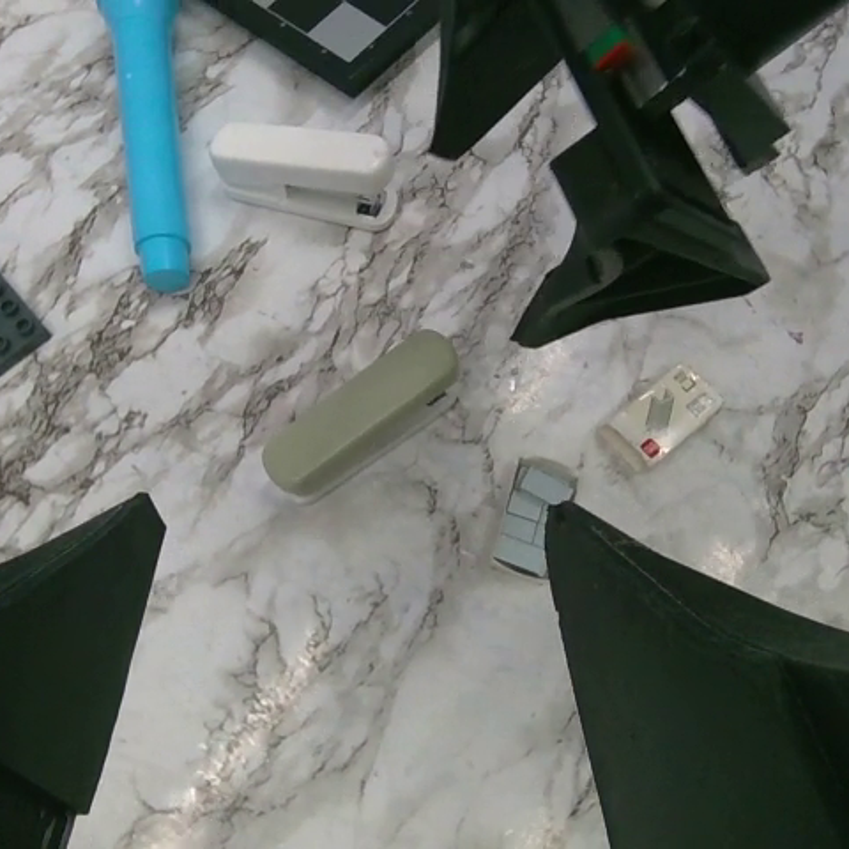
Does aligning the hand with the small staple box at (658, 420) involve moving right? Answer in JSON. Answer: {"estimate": true}
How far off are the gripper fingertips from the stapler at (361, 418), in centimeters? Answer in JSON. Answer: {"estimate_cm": 17.8}
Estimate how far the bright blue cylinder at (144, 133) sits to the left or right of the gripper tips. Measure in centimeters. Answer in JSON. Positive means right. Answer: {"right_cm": -12.7}
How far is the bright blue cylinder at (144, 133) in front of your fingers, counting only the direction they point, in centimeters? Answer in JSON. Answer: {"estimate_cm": 30.2}
